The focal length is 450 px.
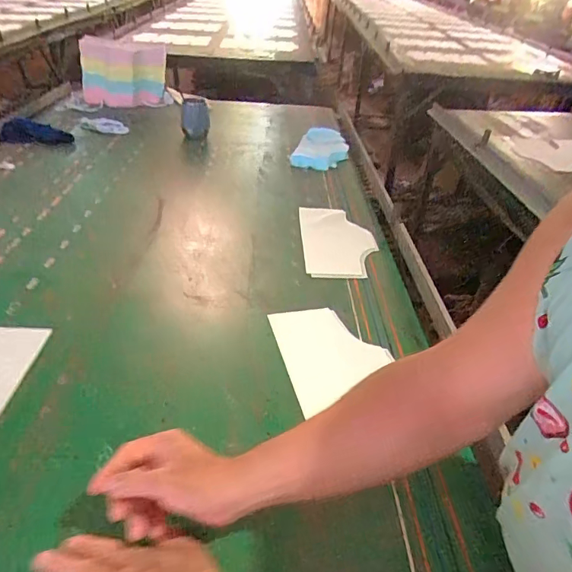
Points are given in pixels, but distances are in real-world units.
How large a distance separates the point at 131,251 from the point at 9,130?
35.41 inches

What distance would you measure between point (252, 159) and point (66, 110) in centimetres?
92.7

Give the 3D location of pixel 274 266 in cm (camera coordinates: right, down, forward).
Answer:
(-2.3, -4.1, 95.8)

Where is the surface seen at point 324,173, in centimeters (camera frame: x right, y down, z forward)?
(13.0, -37.9, 152.4)

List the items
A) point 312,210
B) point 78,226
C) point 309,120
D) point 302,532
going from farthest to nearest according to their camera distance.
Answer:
point 309,120 → point 312,210 → point 78,226 → point 302,532

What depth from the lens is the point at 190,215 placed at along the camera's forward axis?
1113mm

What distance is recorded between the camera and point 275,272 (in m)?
0.94

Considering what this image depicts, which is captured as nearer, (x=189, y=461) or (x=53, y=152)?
(x=189, y=461)

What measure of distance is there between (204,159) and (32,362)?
1011 mm

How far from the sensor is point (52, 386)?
25.57 inches

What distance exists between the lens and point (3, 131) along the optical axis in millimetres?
1514

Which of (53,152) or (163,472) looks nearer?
(163,472)

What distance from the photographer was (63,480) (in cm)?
53.5

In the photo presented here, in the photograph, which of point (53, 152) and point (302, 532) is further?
point (53, 152)

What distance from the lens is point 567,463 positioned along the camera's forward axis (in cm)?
30.0

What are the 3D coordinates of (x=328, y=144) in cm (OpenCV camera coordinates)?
(15.5, -51.3, 163.0)

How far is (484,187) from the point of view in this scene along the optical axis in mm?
1410

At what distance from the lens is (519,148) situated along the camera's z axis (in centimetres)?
187.4

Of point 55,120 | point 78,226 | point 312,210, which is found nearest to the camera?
point 78,226

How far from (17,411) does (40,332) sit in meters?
0.17

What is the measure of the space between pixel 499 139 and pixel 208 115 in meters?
1.22

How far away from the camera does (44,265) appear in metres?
0.91

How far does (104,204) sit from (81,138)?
23.38 inches
